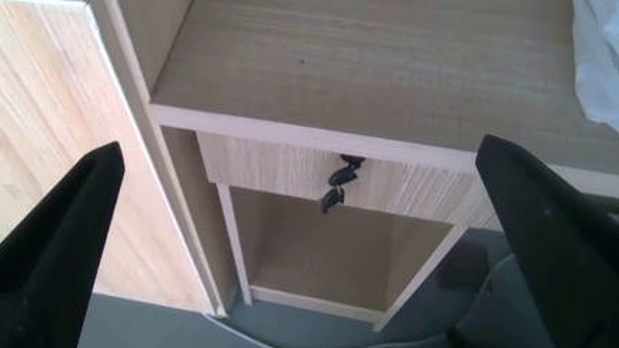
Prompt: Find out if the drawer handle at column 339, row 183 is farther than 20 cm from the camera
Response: yes

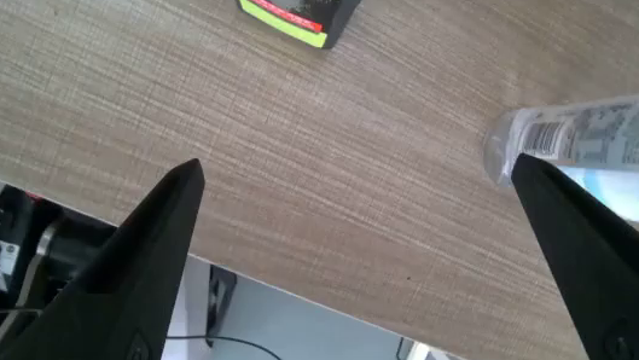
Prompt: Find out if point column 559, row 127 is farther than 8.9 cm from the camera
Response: yes

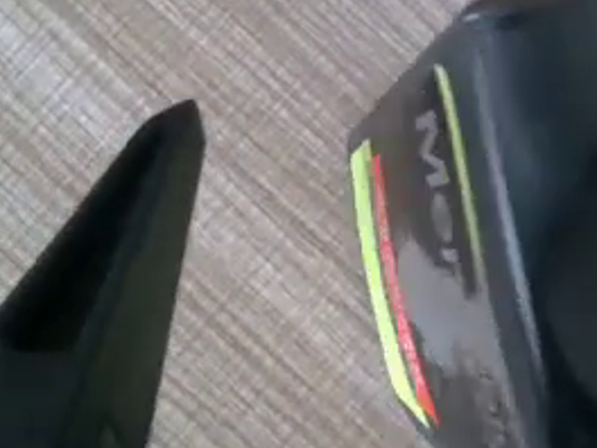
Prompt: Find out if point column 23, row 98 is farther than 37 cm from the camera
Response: no

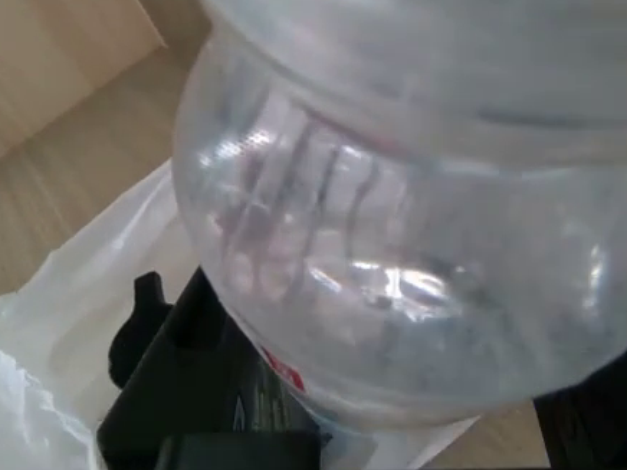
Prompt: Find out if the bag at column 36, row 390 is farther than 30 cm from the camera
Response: no

